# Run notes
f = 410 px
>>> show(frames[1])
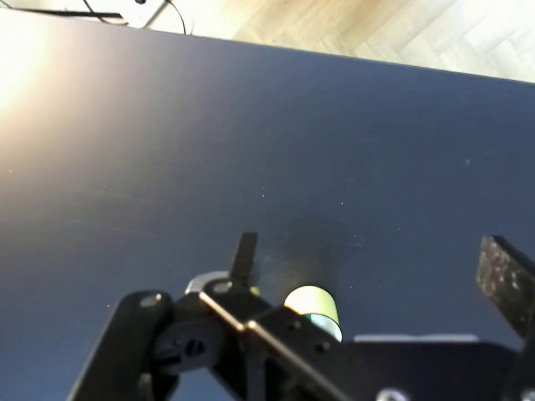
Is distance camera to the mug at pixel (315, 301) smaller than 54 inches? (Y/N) Y
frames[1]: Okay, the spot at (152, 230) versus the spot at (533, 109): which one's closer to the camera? the spot at (533, 109)
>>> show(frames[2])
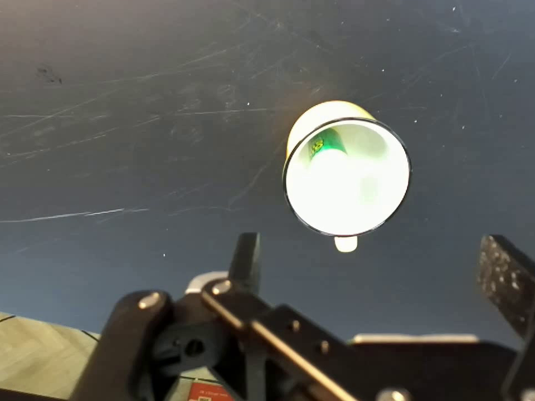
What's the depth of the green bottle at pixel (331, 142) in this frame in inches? around 11.6 inches
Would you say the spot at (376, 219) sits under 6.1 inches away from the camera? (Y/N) N
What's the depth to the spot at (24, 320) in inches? around 57.0 inches
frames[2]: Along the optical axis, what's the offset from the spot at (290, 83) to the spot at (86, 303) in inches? around 4.3 inches
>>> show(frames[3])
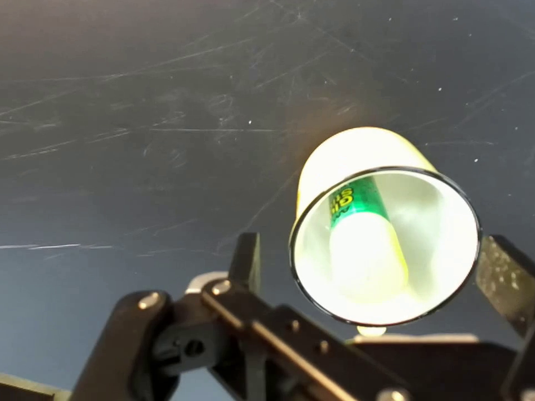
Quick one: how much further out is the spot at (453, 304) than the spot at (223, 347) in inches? around 8.0 inches
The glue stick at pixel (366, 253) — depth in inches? around 7.2 inches
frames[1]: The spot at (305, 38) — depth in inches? around 50.5 inches
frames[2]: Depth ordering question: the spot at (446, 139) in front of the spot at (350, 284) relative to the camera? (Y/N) Y
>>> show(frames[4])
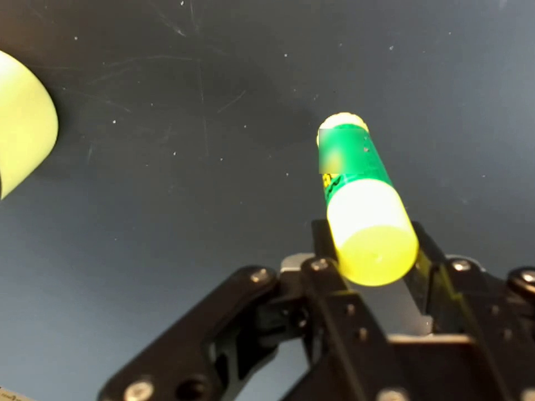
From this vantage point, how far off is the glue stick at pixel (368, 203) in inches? around 5.9 inches
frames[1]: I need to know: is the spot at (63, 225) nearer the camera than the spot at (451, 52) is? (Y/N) Y
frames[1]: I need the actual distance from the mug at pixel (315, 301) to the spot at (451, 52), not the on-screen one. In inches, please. around 40.3 inches
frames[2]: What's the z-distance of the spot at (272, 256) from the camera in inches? around 17.0 inches
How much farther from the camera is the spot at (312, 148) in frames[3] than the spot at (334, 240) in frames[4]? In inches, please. 4.8 inches
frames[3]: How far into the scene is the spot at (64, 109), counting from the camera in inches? around 10.6 inches
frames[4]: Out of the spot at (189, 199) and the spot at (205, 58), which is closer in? the spot at (205, 58)
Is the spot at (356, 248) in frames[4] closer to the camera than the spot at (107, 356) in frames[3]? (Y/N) N
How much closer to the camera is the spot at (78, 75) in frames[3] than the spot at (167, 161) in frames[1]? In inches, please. 14.1 inches
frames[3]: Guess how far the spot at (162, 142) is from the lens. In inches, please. around 10.8 inches
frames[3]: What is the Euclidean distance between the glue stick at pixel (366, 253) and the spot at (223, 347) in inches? around 3.5 inches
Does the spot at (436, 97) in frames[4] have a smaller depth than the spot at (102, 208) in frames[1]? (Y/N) Y
